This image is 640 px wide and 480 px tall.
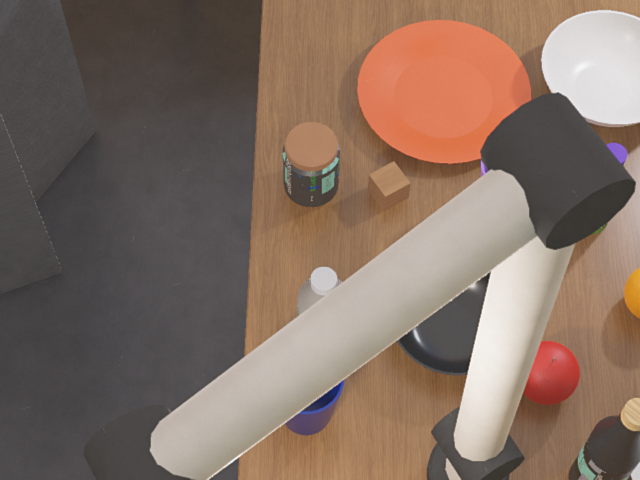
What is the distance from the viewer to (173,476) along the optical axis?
89.4 cm

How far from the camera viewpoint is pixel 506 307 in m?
0.986

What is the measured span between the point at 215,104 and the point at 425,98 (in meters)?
1.082

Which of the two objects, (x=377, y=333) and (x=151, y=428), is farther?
(x=151, y=428)

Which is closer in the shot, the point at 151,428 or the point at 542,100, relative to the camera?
the point at 542,100

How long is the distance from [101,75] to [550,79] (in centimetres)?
133.9

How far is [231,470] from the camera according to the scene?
7.683 feet

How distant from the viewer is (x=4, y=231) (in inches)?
91.39

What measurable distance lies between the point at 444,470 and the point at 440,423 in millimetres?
103

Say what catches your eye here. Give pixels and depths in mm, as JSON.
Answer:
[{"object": "bowl", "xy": [597, 66], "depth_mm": 1751}, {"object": "plate", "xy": [440, 89], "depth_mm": 1731}]

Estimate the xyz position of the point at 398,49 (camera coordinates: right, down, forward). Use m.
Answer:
(0.111, -0.269, 1.752)

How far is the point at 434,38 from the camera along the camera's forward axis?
5.780ft

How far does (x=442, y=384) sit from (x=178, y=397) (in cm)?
98.7

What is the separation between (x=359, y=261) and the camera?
1.608 m

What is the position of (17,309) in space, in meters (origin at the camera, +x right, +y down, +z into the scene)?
(-0.608, 0.140, 2.496)

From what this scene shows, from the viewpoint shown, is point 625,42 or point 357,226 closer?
point 357,226

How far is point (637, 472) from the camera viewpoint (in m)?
1.457

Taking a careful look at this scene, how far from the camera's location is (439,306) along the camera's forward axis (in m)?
0.856
